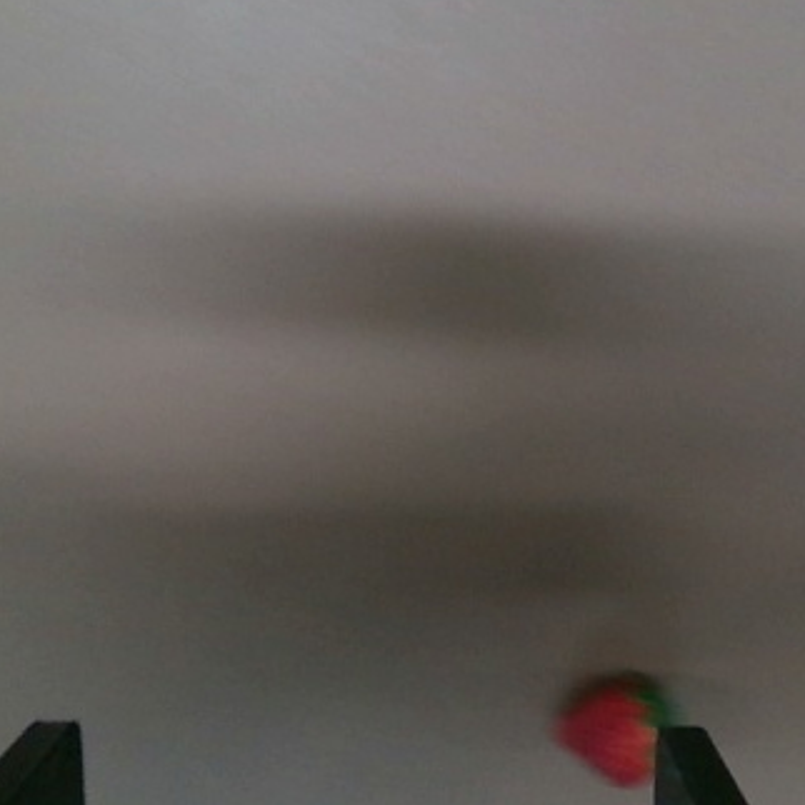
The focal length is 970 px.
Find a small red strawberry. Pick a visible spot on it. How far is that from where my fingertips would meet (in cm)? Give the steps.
Where the fingertips would meet: pixel (372, 744), depth ≈ 16.4 cm
Small red strawberry: pixel (611, 718), depth ≈ 29.9 cm
Ahead = object depth − fingertip depth = 29.9 − 16.4 = 13.5 cm
Right of the fingertips ≈ 6.5 cm
Down from the fingertips ≈ 4.3 cm
Straight-line distance = √(ahead² + right² + down²) = √(13.5² + 6.5² + 4.3²) = 15.6 cm
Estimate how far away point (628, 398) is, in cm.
28.3
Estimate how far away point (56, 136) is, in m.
0.26
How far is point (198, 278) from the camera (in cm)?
26.8
